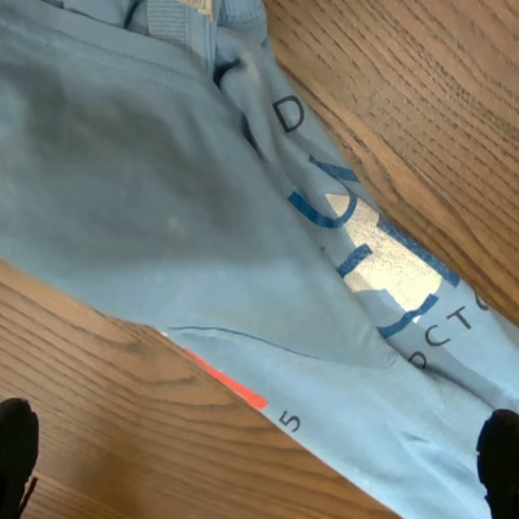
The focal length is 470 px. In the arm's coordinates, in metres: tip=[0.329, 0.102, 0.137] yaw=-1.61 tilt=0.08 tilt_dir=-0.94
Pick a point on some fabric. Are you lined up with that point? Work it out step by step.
Fabric: at (110, 124)
Where the gripper would land: (242, 215)
Offset right in the picture ≈ -0.059 m
Offset up in the picture ≈ 0.042 m
Picture right, in the arm's axes = (cos(yaw), sin(yaw)) = (cos(-1.61), sin(-1.61)) = (-0.039, -0.999)
Picture up, in the arm's axes = (-sin(yaw), cos(yaw)) = (0.999, -0.039)
Move = offset right × picture right + offset up × picture up = -0.059 × (-0.039, -0.999) + 0.042 × (0.999, -0.039) = (0.044, 0.057) m
Goal = tip + move = (0.329, 0.102) + (0.044, 0.057) = (0.373, 0.159) m
Length of the move = √(0.044² + 0.057²) = 0.072 m
Lined up (within 0.02 m)? 0.072 ≥ 0.02, so no
